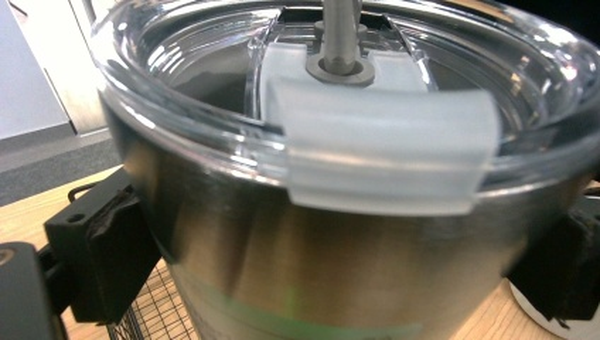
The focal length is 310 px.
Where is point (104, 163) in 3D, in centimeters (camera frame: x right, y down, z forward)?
(-85.8, -2.9, 133.5)

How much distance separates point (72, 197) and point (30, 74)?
53.56 inches

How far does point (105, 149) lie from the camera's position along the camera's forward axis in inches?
55.57

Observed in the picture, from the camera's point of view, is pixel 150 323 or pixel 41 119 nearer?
pixel 150 323

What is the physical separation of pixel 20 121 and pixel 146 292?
157.3cm

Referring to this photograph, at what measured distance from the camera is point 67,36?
1.375 m

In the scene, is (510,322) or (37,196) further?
(37,196)

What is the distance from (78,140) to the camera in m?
1.450

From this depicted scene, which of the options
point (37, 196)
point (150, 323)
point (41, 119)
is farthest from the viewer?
point (41, 119)

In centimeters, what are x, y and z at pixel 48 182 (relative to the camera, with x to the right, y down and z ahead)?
(-101.5, 4.8, 123.0)

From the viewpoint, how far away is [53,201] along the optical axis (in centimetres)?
36.0

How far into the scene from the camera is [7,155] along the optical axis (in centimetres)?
134.5

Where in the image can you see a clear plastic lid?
(384,155)

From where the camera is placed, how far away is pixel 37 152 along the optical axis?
1.367 m

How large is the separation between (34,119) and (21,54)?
0.951ft

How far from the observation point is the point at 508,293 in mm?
298

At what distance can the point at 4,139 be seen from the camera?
133.5cm

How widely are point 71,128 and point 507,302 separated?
1.790m
